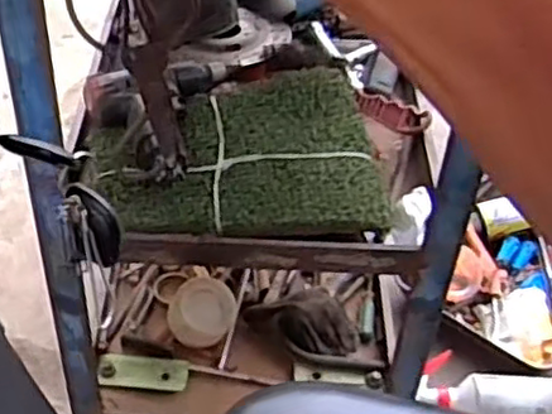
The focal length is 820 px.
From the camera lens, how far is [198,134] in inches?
34.96

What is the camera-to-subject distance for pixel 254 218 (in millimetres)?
795

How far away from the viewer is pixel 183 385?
1037 millimetres

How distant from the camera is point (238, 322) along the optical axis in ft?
3.70

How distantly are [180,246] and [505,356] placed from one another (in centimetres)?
58.1

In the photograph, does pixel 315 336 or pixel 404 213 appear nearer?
pixel 404 213

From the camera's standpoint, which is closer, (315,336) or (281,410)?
(281,410)

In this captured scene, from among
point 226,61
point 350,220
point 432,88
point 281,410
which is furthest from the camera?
point 226,61

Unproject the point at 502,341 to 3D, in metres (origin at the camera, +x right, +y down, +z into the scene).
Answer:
(0.332, 0.198, 1.228)

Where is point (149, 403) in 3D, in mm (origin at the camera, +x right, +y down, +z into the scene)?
(-160, 248, 1026)

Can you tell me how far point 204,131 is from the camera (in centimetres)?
89.0

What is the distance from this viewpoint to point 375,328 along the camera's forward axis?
1.12m

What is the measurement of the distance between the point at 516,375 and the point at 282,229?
53.7cm

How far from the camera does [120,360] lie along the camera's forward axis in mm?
1056

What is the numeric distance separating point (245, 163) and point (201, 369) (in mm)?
330

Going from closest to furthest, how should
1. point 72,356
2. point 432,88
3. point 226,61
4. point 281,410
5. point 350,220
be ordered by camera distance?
point 432,88 → point 281,410 → point 350,220 → point 72,356 → point 226,61

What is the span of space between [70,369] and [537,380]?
2.017ft

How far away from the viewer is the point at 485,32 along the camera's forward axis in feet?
0.80

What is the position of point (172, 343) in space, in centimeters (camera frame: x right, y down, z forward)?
(-13.9, 18.4, 109.5)

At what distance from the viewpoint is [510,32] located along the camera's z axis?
0.793 feet

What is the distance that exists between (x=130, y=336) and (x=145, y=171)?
33.1 centimetres

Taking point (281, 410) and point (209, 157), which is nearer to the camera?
point (281, 410)

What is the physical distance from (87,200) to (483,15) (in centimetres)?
20.5
